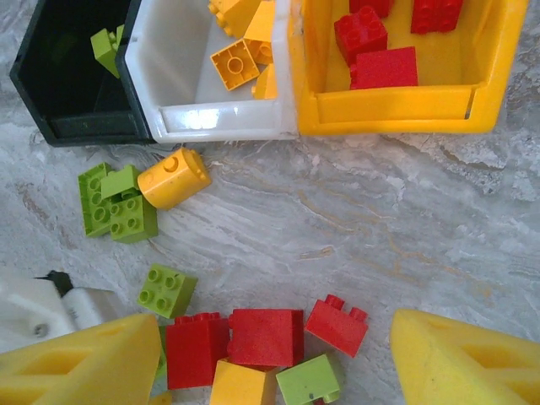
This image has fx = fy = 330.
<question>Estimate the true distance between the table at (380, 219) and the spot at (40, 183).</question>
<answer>It's about 337 millimeters.</answer>
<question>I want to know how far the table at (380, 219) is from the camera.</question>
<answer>Roughly 226 millimeters.</answer>
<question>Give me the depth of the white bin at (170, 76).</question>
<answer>Approximately 268 millimeters.</answer>
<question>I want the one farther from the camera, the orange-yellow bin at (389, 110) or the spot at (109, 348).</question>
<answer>The orange-yellow bin at (389, 110) is farther.</answer>
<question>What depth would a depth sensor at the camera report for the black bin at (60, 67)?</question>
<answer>I'd say 306 millimeters.</answer>
